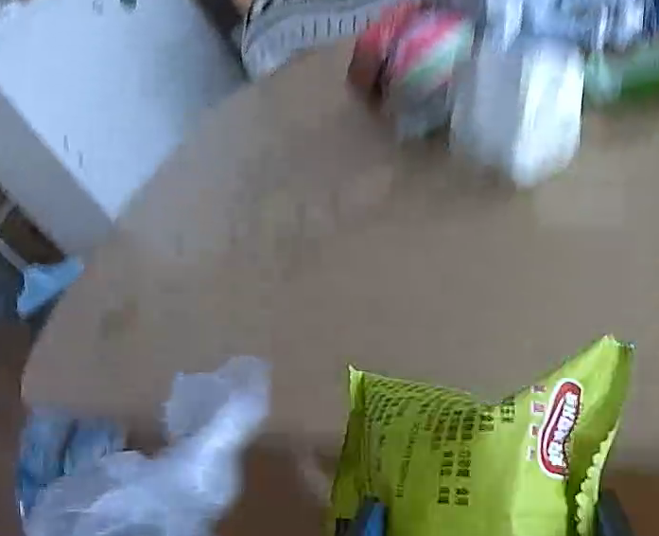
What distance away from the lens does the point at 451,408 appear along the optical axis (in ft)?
0.371

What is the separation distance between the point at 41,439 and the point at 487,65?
142.6 cm

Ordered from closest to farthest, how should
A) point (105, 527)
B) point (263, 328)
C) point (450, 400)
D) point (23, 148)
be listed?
point (450, 400)
point (105, 527)
point (263, 328)
point (23, 148)

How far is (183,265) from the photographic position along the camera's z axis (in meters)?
0.440

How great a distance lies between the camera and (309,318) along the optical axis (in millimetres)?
288

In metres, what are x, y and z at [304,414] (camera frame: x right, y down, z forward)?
(-0.012, 0.061, 0.242)

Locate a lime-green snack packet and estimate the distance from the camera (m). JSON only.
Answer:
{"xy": [487, 479], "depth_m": 0.096}

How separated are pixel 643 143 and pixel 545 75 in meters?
0.059

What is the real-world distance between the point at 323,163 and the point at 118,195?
1221mm

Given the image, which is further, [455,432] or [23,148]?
[23,148]

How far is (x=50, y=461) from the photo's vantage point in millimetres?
1211

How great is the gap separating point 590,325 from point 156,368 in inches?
10.49

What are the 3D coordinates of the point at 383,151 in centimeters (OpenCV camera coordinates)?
(3.3, -7.6, 37.4)

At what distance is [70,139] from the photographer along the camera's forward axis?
1.389 meters

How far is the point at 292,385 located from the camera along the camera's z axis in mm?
260

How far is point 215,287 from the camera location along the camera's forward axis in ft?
1.244

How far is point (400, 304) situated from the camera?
254mm

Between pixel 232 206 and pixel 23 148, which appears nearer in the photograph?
pixel 232 206
